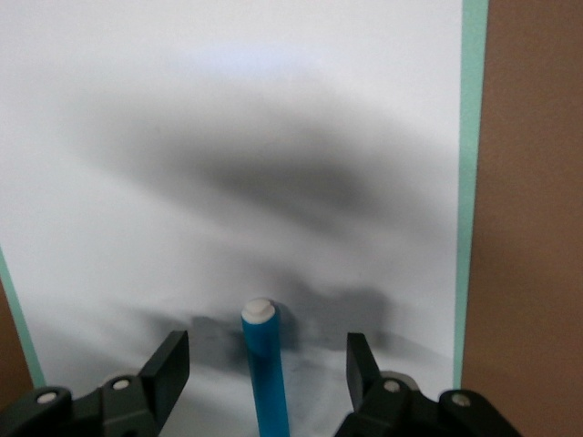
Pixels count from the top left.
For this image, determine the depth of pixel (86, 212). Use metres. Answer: 0.159 m
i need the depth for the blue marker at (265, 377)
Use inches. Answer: 6.5 in
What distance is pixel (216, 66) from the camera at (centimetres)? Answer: 14.1 cm
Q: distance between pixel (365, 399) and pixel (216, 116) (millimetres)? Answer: 118 mm
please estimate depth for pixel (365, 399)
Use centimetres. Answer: 10.5 cm
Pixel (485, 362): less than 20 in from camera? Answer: yes
